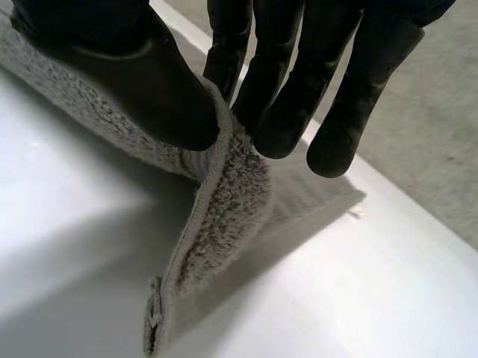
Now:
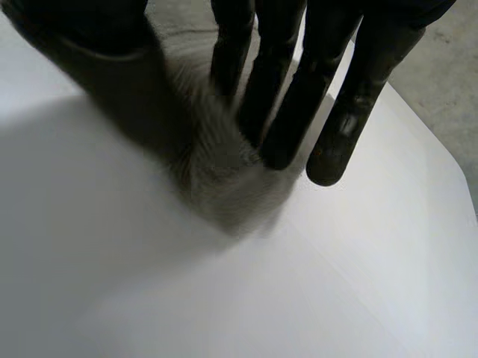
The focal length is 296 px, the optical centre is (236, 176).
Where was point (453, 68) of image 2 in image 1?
[472, 185]
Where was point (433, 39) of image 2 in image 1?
[446, 162]
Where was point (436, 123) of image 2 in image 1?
[470, 235]
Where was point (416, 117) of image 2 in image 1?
[448, 231]
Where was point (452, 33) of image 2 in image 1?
[461, 157]
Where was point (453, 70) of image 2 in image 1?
[472, 187]
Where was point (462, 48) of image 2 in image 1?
[475, 168]
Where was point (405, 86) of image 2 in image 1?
[429, 202]
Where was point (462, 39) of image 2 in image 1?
[472, 161]
